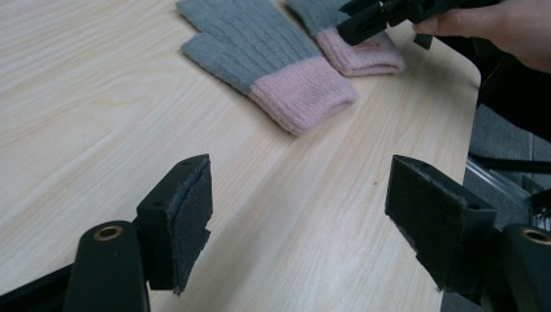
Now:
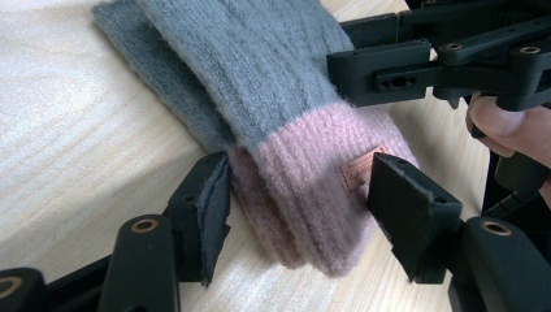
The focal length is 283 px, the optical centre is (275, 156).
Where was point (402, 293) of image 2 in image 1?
hidden
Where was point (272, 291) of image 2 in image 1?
[288, 156]
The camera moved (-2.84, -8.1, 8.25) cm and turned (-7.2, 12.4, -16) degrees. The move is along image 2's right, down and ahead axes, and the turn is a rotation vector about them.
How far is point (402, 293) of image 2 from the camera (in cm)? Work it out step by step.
In image 1: hidden, so can't triangulate
Estimated depth ~ 15.5 cm
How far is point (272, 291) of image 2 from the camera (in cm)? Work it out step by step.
In image 1: (288, 156)
Lens distortion: small
Corrected for the turn = (288, 156) rotated by (7.2, -12.4, 16) degrees = (231, 115)
Disparity in y = 115 - 291 = -176 px
Pixels from centre = 115 - 156 = -41 px
Depth = (focal length * move down - pixels from centre * move ahead) / disparity = (283 * (-8.1) - (-41) * 8.25) / (-176) = (-2292.3 - (-338.25)) / (-176) = -1954.05 / (-176) = 11.1 cm
